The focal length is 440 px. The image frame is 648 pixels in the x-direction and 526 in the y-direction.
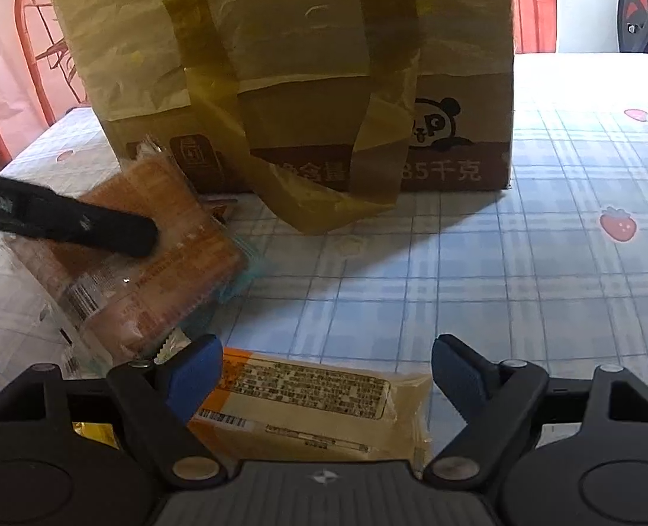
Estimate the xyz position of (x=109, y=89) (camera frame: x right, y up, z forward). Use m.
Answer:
(-0.149, 0.118, 0.263)

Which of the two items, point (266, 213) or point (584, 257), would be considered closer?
point (584, 257)

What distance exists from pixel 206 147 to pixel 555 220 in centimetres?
22.6

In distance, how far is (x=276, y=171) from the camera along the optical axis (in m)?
0.234

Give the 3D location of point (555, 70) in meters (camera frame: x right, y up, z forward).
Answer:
(0.236, 0.192, 0.374)

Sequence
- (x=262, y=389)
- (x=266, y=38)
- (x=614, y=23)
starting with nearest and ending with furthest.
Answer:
(x=262, y=389)
(x=266, y=38)
(x=614, y=23)

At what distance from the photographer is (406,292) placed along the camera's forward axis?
217 millimetres

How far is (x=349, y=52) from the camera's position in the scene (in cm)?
21.0

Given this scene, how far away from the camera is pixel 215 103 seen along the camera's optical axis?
9.34 inches

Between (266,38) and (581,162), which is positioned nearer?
(266,38)

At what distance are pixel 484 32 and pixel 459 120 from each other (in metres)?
0.052

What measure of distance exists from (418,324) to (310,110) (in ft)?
0.434

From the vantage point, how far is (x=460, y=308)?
0.667 ft

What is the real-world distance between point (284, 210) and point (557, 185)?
0.563 ft

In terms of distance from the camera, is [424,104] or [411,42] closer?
[411,42]

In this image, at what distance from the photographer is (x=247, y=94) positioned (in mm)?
242

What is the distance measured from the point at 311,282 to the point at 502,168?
12.8 centimetres

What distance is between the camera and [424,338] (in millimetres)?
196

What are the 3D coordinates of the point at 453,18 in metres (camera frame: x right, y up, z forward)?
(0.063, 0.117, 0.183)

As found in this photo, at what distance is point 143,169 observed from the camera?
0.213 m

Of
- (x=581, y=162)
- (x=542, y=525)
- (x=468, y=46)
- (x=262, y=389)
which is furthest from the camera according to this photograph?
(x=581, y=162)

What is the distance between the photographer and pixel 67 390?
78 millimetres

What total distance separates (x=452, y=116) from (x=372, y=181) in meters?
0.057
